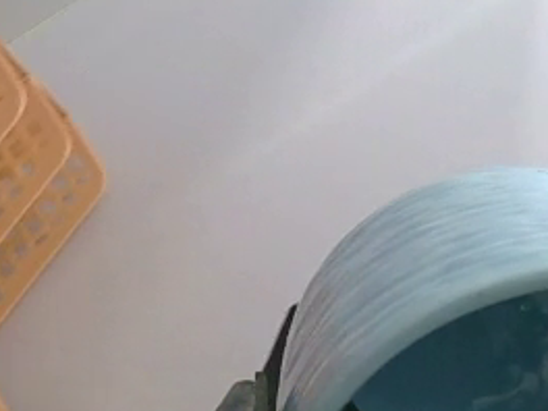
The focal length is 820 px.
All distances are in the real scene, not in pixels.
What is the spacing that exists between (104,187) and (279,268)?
0.174 m

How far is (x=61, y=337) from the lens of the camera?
752mm

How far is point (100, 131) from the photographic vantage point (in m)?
0.808

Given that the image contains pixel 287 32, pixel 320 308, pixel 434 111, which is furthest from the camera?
pixel 287 32

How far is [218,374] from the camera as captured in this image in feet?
2.380

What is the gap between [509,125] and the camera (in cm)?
74.0

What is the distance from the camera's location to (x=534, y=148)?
73.0 cm

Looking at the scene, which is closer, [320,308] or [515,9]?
[320,308]

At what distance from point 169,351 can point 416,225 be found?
62.5 cm

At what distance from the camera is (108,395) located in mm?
733

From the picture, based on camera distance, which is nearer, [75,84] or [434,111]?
[434,111]

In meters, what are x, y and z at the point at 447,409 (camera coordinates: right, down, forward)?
(0.039, 0.045, 0.176)

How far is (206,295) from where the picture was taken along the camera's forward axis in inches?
29.40

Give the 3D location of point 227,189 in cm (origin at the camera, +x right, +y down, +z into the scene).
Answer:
(-4.3, -1.3, 77.2)

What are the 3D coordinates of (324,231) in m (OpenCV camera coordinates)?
(0.047, 0.025, 0.745)

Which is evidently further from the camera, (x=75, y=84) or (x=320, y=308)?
(x=75, y=84)

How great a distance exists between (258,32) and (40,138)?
0.815 feet

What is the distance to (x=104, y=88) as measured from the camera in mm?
823

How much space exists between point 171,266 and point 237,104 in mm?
167

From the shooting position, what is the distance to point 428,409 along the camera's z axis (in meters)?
0.175

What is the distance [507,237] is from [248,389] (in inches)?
2.18

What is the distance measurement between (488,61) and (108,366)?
44.7 centimetres

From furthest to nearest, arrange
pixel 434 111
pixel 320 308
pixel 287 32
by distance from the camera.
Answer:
pixel 287 32, pixel 434 111, pixel 320 308
